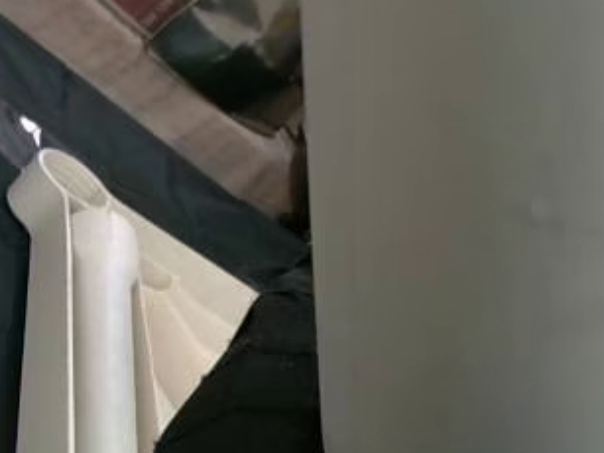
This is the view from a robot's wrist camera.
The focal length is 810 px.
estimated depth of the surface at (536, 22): 1.9 inches
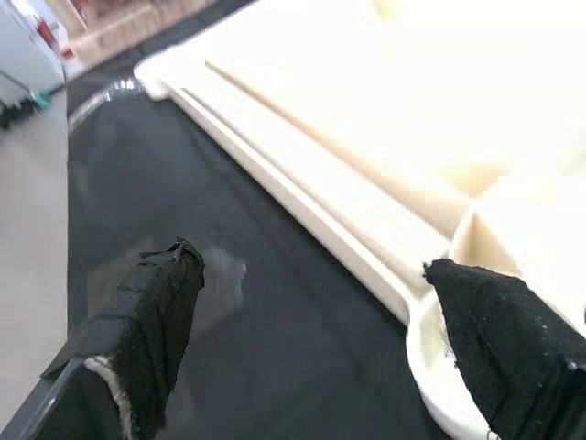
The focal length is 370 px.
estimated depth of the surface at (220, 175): 11.3 inches
